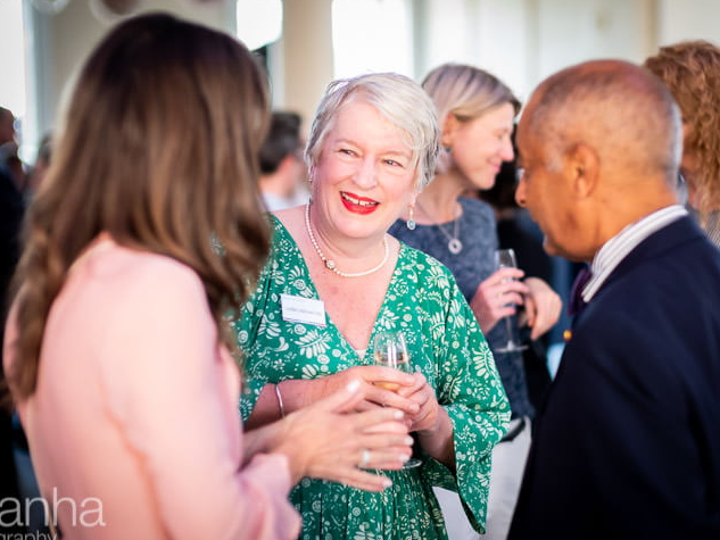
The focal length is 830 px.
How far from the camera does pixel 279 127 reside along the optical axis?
17.8 ft

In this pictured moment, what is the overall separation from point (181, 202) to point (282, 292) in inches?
30.1

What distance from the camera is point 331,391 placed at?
5.46 ft

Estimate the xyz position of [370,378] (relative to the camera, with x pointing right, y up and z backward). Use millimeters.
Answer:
(20, -208, -1590)

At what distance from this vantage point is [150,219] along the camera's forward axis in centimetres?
106

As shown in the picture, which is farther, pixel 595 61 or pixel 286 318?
pixel 286 318

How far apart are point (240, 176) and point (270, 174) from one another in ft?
13.7

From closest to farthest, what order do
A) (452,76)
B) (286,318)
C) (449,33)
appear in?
1. (286,318)
2. (452,76)
3. (449,33)

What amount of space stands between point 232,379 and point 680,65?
1.79 m

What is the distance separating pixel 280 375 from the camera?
1.76 meters

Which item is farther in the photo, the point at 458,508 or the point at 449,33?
the point at 449,33

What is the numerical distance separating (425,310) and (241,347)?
0.45 metres

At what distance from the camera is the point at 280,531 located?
1139 mm

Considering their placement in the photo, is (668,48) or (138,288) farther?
(668,48)

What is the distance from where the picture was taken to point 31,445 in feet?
3.83

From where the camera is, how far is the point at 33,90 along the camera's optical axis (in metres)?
9.59

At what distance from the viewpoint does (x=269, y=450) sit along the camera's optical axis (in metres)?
1.26

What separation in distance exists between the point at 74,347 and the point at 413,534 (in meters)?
1.01

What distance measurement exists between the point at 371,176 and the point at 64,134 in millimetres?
861

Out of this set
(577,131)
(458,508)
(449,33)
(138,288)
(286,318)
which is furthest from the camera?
(449,33)

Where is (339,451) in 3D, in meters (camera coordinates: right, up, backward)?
(-0.03, -0.28, -1.29)

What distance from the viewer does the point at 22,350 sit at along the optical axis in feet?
3.67

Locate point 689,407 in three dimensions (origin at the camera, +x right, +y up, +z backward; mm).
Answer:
(496, -207, -1230)
